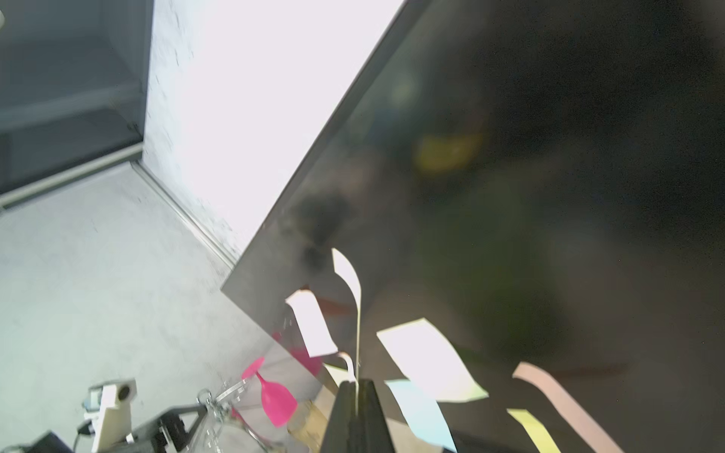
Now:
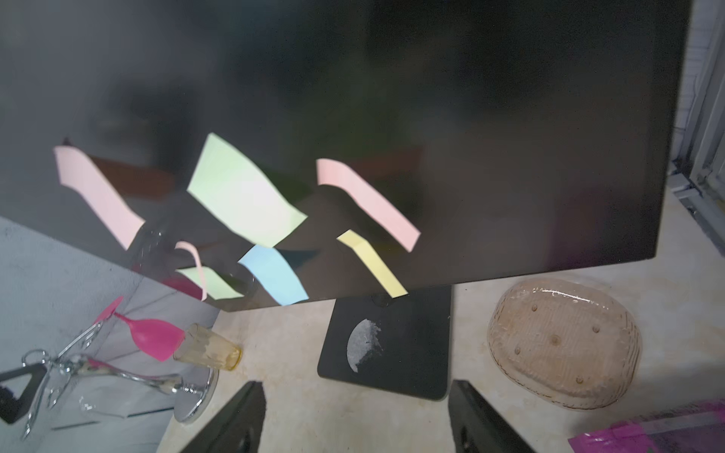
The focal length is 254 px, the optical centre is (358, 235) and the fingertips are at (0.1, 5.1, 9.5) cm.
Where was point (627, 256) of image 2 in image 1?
out of view
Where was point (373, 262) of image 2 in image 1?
[543, 444]
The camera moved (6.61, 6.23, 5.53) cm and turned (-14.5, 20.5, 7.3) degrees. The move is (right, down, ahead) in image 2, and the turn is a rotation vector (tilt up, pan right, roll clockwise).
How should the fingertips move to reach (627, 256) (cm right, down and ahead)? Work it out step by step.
Same point in image 1: out of view, so can't triangulate
Depth by eye ≈ 16.8 cm
Right of the camera = (x - centre x) * depth / focal length = (627 - 358) * 16.8 / 254 = 17.8 cm
Down from the camera = (y - centre y) * depth / focal length = (256 - 235) * 16.8 / 254 = 1.4 cm
Offset = (right, down, depth) - fingertips = (17.8, 1.4, 16.8) - (0.1, 5.1, 9.5) = (17.7, -3.7, 7.3) cm
Between the fingers? no
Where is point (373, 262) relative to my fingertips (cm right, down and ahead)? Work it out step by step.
Same point in image 1: (543, 444)
Lens distortion: small, but non-square pixels can throw off triangulation
Depth by eye ≈ 23.4 cm
Right of the camera = (x - centre x) * depth / focal length = (373 - 358) * 23.4 / 254 = 1.4 cm
Down from the camera = (y - centre y) * depth / focal length = (262 - 235) * 23.4 / 254 = 2.5 cm
Offset = (right, down, depth) - fingertips = (1.4, 2.5, 23.4) - (0.1, 5.1, 9.5) = (1.3, -2.6, 13.9) cm
Between the fingers? no
